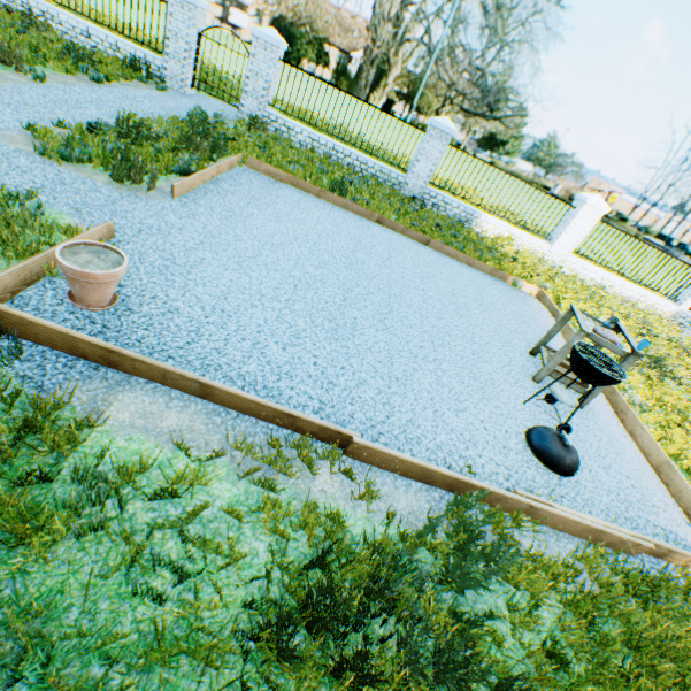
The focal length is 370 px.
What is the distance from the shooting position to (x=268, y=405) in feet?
9.73

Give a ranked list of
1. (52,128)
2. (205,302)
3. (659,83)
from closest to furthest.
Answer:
(205,302)
(52,128)
(659,83)

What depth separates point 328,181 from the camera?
31.6ft

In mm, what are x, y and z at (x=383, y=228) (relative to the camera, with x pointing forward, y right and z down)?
(8380, 868, -2684)

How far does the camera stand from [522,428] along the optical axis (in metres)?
4.35

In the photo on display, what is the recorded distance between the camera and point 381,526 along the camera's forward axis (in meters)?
2.90

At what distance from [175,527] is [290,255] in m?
3.93

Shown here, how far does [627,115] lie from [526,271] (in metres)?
59.3

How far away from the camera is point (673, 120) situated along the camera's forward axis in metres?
47.5

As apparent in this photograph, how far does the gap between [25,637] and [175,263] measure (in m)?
3.40

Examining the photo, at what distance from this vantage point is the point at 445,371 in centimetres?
462

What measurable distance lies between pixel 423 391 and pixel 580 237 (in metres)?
11.7

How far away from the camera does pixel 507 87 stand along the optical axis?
5324 cm

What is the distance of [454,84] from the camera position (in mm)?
54536

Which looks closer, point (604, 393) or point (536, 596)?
point (536, 596)

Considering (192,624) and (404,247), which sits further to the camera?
(404,247)

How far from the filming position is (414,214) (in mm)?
10280

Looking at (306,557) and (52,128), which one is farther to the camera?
(52,128)

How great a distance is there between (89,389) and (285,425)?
1.51m

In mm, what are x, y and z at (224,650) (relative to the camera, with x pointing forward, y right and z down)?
(1962, -638, 1611)

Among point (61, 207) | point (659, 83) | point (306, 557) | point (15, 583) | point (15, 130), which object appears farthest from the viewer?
point (659, 83)

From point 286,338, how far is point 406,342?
1.69m

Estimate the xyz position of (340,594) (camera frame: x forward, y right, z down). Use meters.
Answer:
(2.15, -0.03, 1.44)
